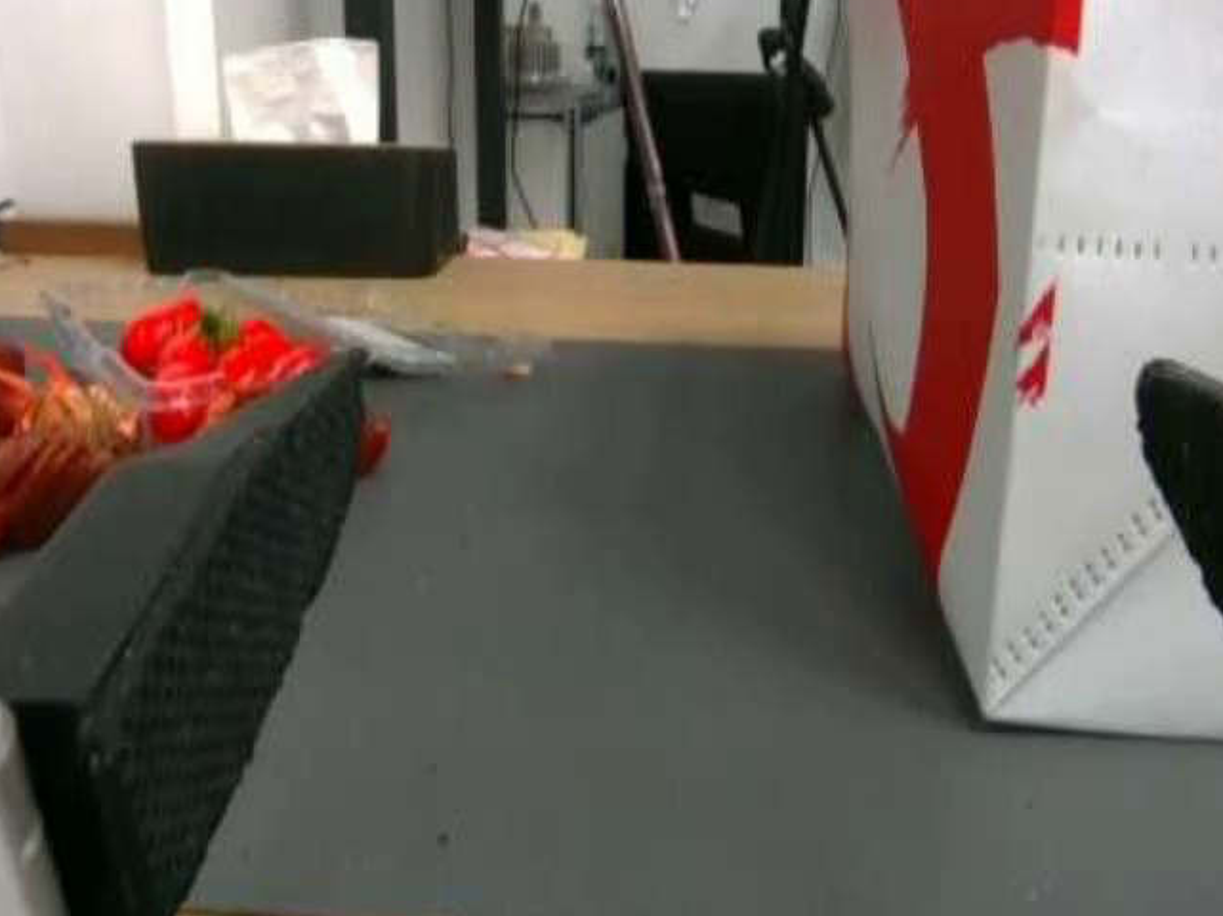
1. Check the length of the black box near [224, 205]. Use inches. No need to be exact. Use a full sentence.
At its longest, the black box near [224, 205] measures roughly 10 in.
2. Say the depth of the black box near [224, 205]. Use inches. No need to be exact. Use a full sentence.
The black box near [224, 205] sits 29 in from the camera.
